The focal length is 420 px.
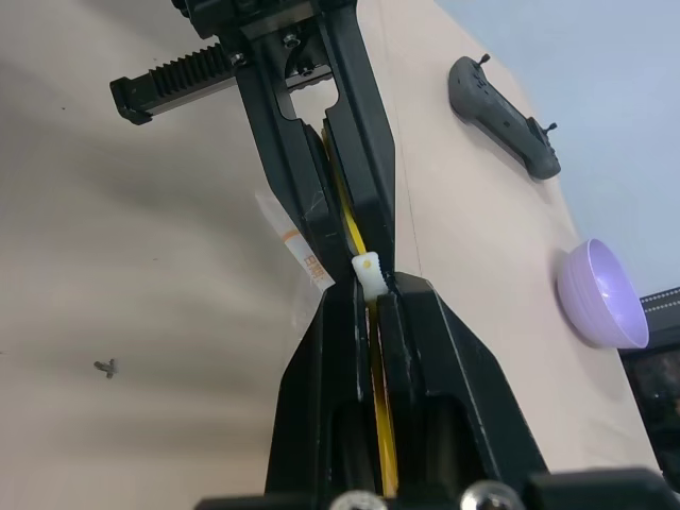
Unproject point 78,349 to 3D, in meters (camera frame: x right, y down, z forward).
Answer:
(-0.097, 0.036, 0.158)

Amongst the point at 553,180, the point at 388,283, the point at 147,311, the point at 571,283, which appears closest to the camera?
the point at 388,283

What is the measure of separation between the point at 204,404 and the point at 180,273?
0.197ft

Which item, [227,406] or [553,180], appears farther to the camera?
[553,180]

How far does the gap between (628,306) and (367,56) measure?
0.460 m

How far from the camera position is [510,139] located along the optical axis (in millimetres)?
502

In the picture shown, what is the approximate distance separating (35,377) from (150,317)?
4.6 centimetres

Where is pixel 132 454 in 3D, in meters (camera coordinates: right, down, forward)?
(-0.076, 0.076, 0.157)

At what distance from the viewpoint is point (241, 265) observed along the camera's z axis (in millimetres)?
220

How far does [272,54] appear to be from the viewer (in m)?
0.119

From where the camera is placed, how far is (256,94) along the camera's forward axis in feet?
0.386

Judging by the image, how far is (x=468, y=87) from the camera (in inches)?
18.50

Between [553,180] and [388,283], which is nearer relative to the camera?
[388,283]

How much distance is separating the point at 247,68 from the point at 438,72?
456mm

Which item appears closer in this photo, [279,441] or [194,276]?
[279,441]

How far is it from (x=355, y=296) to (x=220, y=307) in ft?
0.446

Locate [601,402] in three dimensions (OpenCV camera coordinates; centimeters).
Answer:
(30.3, 16.8, 46.7)

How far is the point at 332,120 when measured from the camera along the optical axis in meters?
0.111

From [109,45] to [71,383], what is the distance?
16.8 cm

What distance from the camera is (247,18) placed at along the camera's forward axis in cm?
11.0

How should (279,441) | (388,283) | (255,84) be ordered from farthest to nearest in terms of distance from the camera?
(255,84) > (388,283) > (279,441)

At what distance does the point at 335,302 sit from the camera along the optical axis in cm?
8.1

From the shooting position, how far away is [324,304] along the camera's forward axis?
8.1 cm
